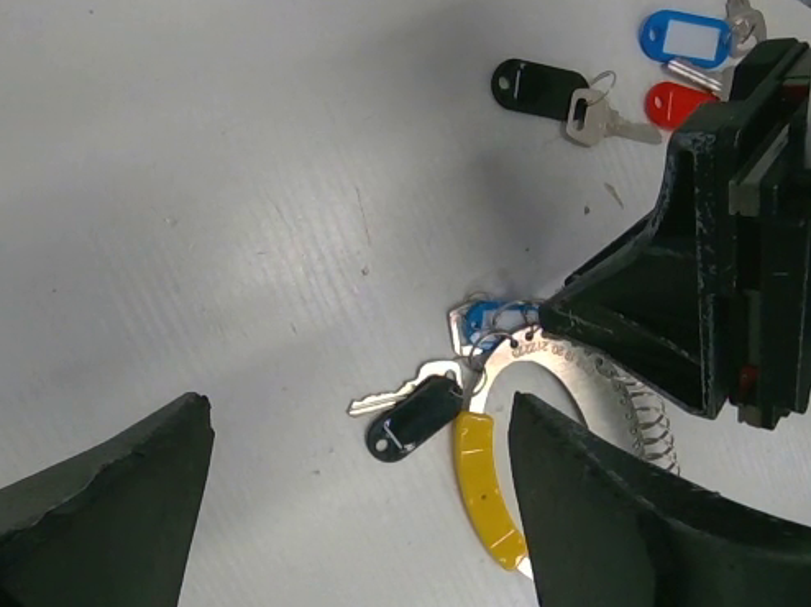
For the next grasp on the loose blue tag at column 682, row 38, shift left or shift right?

Right.

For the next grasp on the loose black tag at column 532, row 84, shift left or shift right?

Right.

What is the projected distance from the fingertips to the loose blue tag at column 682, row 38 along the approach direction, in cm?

Around 22 cm.

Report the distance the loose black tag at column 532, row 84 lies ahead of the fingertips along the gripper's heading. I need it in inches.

Around 7 in.

